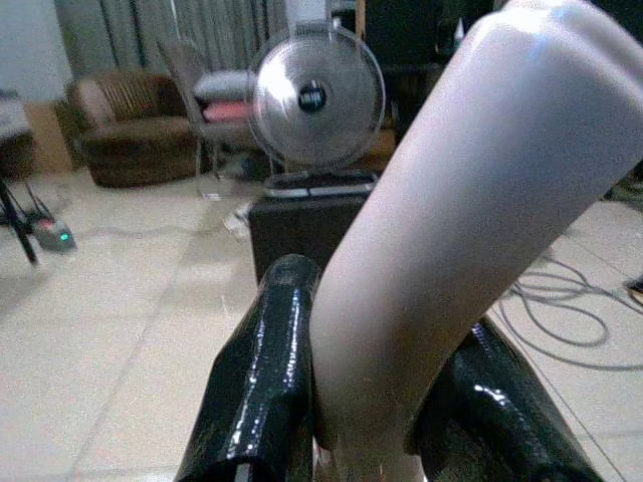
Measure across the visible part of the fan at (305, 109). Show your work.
True size ≈ 38.9 cm
Edge pixels: (251, 113), (383, 104)
Size in the image = √((383 − 251)² + (113 − 104)²) = 132 px
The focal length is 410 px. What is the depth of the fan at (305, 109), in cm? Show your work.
Distance from the camera = focal length × true size ÷ size in the image = 410 × 38.9 ÷ 132 = 120.8 cm
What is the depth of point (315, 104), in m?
1.174
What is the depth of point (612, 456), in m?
0.771
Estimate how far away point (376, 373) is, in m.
0.059
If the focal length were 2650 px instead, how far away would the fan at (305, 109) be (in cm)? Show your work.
Distance from the camera = focal length × true size ÷ size in the image = 2650 × 38.9 ÷ 132 = 780.9 cm
